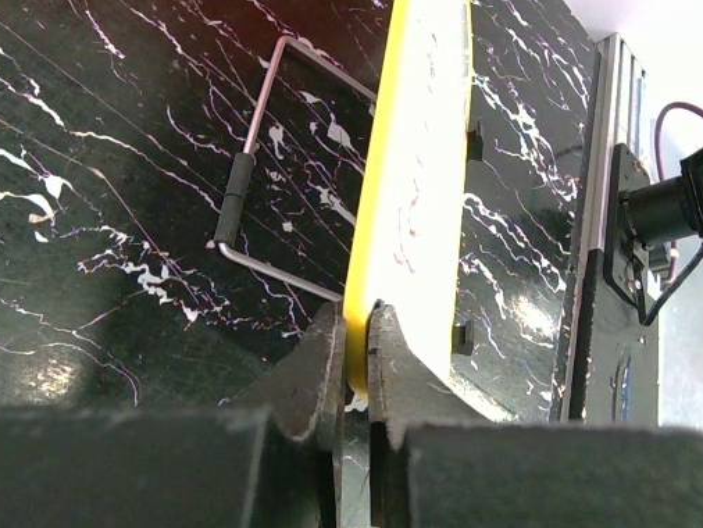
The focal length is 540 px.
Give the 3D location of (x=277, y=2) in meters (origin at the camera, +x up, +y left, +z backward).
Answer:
(0.167, 0.047, -0.341)

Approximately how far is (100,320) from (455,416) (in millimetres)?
195

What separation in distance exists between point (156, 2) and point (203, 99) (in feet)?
0.188

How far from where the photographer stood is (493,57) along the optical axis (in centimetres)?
49.6

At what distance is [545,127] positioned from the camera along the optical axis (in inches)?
20.73

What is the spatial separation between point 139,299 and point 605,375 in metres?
0.405

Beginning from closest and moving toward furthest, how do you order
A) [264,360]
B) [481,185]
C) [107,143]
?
1. [107,143]
2. [264,360]
3. [481,185]

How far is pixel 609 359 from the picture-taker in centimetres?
48.8

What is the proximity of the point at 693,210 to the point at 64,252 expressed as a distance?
1.728 ft

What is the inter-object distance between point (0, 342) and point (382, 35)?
32.0 centimetres

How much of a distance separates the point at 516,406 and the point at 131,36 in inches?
13.41

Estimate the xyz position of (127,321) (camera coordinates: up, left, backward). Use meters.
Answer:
(-0.025, 0.098, -0.238)

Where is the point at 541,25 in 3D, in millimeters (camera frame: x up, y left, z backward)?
(260, -207, -576)

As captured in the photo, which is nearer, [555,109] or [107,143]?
[107,143]

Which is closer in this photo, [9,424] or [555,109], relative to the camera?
[9,424]

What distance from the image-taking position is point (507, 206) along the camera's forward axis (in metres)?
0.449

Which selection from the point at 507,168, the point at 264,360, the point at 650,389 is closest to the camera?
the point at 264,360

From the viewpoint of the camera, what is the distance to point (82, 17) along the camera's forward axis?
258 mm

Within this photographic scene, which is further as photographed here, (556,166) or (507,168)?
(556,166)

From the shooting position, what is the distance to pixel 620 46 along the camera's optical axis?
0.713m

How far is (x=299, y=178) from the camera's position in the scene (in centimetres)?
31.8

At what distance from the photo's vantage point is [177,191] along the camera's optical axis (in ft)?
0.879

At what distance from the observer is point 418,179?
0.604ft
